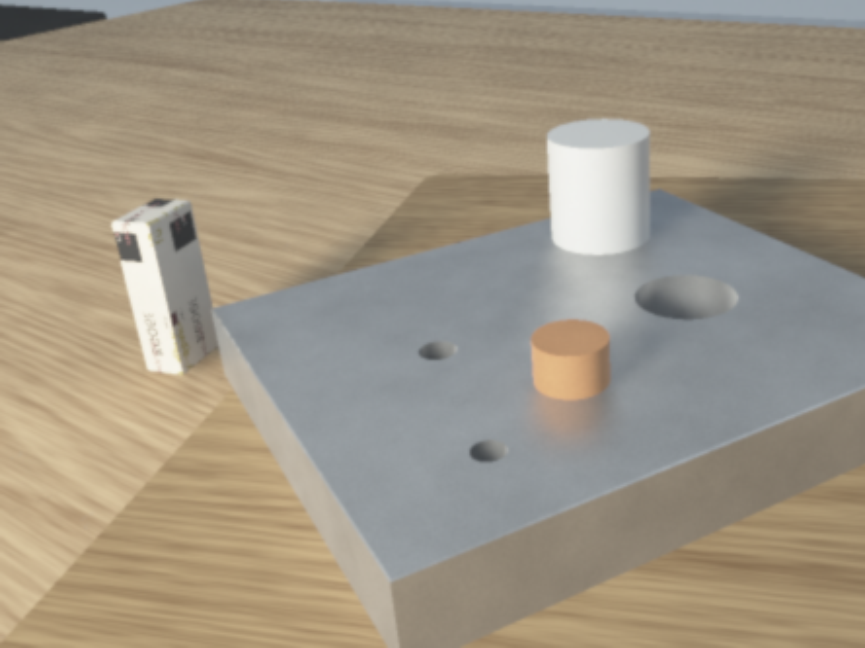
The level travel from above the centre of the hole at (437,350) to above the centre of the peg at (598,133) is 0.105 meters.
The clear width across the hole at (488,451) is 0.010 meters.
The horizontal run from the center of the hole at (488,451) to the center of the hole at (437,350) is 0.059 meters.
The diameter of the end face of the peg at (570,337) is 0.023 meters.
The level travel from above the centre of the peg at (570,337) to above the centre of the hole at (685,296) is 0.066 meters.
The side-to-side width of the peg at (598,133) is 0.038 meters.
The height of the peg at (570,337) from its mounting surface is 0.014 meters.
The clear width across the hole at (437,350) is 0.012 meters.
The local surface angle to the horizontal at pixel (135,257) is 90°.
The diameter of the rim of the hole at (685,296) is 0.035 meters.
